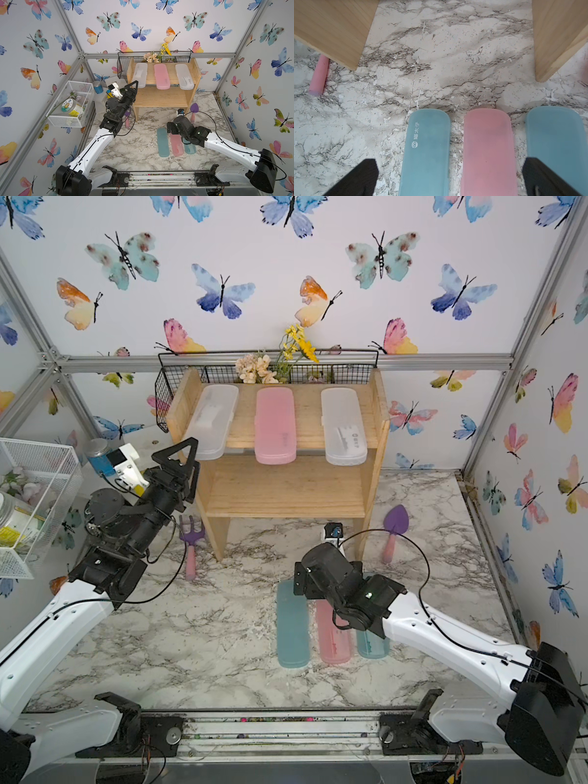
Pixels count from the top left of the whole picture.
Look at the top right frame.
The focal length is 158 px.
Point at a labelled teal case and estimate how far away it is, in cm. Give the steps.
Pixel: (426, 158)
Edges: (402, 163), (448, 167)
Apparent span = sqrt((448 - 402)^2 + (167 - 163)^2) = 46 px
True span ≈ 7.5 cm
Depth = focal length * true span / apparent span = 158 * 7.5 / 46 = 25.8 cm
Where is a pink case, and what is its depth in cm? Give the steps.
Pixel: (487, 158)
Edges: (462, 166), (515, 163)
Apparent span = sqrt((515 - 462)^2 + (166 - 163)^2) = 53 px
True span ≈ 7.8 cm
Depth = focal length * true span / apparent span = 158 * 7.8 / 53 = 23.3 cm
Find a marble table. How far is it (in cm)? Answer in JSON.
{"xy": [438, 49], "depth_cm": 33.5}
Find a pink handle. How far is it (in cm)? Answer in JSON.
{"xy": [318, 75], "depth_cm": 35.2}
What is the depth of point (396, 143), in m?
0.286
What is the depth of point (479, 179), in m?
0.234
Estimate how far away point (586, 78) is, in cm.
26.0
